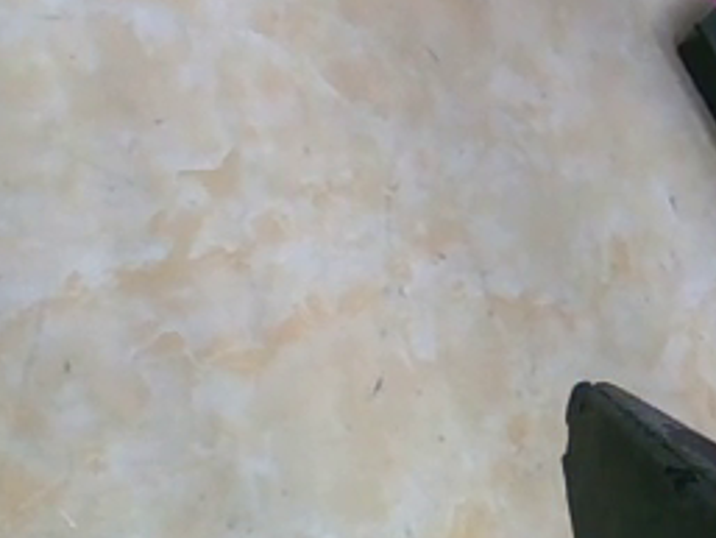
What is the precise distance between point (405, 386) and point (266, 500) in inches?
3.06

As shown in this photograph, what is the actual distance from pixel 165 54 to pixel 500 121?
0.543 ft

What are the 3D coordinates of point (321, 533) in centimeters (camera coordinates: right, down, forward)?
(-1.3, 8.5, 38.9)

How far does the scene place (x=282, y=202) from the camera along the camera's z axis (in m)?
0.413

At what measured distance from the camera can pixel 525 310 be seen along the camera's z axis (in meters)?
0.487

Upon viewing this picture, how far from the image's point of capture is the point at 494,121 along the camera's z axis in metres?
0.504

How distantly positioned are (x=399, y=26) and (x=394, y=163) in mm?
60

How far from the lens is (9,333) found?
1.083 ft

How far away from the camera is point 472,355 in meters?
0.459

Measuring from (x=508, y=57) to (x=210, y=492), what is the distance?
248 mm

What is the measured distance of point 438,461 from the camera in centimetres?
43.3

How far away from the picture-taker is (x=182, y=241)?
0.380 meters

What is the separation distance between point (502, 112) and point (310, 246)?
132 millimetres

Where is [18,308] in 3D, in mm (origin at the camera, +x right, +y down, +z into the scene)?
(-97, 11, 334)

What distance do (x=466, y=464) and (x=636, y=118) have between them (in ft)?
0.703

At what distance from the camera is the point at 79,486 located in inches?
13.12

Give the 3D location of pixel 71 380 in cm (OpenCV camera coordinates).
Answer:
(-8.3, 3.2, 34.1)

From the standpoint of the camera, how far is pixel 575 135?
54.1 centimetres
